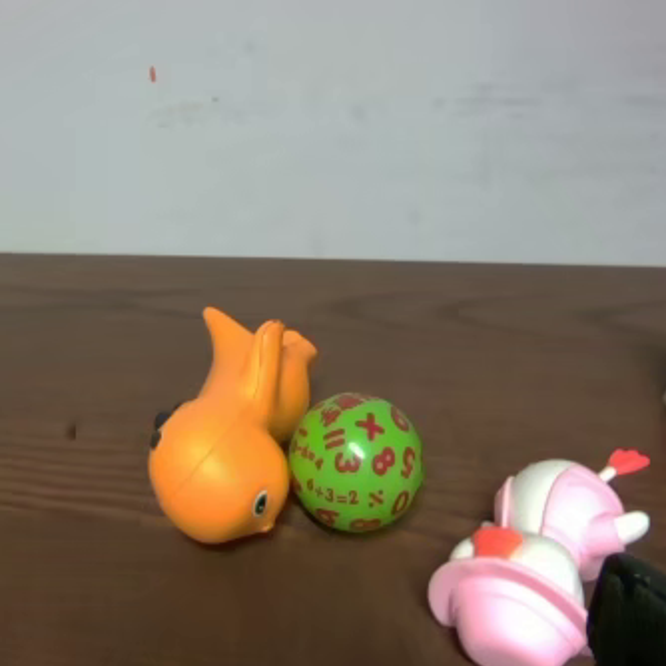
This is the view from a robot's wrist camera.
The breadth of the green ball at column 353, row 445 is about 6 cm.
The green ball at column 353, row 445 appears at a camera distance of 30 cm.
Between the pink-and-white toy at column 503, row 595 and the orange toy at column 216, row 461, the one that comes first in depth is the pink-and-white toy.
